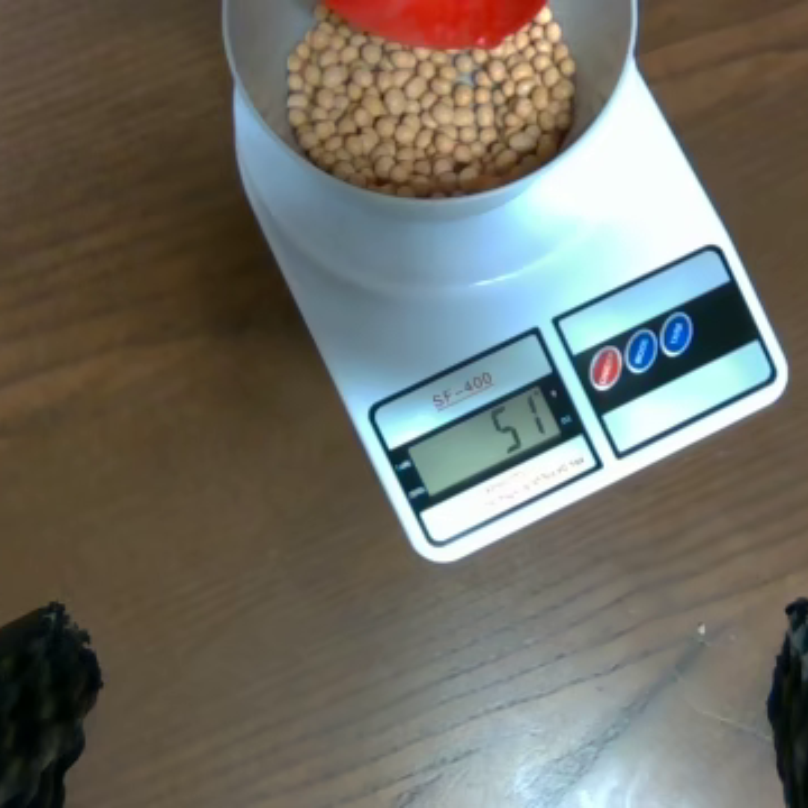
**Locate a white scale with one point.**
[488, 292]

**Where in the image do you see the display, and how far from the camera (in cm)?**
[488, 438], 25.9 cm

